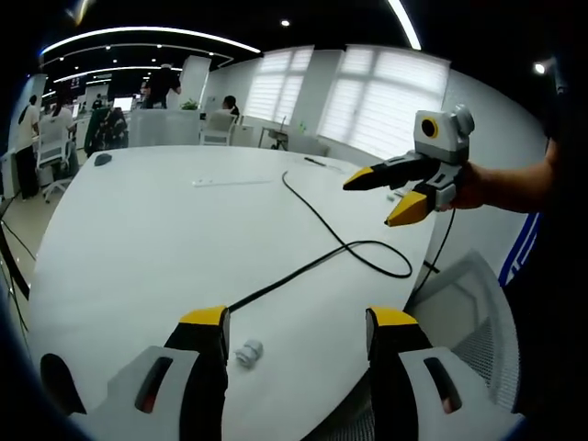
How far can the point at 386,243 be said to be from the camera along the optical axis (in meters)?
0.535

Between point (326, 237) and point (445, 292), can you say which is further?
point (326, 237)

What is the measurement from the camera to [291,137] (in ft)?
5.767

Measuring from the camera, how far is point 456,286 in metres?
0.270

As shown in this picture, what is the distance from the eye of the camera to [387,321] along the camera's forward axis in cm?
8.4

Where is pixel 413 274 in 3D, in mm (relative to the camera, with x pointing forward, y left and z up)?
(422, -299, -132)

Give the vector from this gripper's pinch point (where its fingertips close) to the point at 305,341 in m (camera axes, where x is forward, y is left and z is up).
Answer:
(0.099, -0.007, -0.093)

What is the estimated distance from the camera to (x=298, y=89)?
124.95 inches

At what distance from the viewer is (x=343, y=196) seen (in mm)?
819

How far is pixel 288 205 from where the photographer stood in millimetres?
571

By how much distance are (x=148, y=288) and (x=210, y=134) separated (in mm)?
3081

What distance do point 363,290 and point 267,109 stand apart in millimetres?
4472

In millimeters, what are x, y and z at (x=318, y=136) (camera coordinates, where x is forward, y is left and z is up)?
(3072, -361, 1469)

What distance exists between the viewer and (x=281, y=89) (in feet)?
11.351

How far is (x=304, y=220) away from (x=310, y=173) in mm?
592

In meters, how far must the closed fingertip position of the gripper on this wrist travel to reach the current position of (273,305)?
0.154

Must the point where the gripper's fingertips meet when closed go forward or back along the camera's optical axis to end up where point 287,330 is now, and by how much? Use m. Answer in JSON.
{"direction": "forward", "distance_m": 0.109}

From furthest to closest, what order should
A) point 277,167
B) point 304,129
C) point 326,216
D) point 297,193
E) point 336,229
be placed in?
1. point 304,129
2. point 277,167
3. point 297,193
4. point 326,216
5. point 336,229

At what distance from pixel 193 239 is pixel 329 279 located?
0.258 m

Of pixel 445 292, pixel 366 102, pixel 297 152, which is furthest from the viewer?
pixel 366 102

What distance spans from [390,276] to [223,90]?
7062 mm

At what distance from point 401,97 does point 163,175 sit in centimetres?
283.5

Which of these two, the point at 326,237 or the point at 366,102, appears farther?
the point at 366,102

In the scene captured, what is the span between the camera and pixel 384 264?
1.412 ft

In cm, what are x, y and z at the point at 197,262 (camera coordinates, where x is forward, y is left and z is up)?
(27.6, 15.9, -6.3)

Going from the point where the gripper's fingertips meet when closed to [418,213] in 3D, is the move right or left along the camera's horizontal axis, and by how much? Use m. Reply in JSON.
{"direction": "right", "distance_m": 0.105}

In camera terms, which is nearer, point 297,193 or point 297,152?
point 297,193
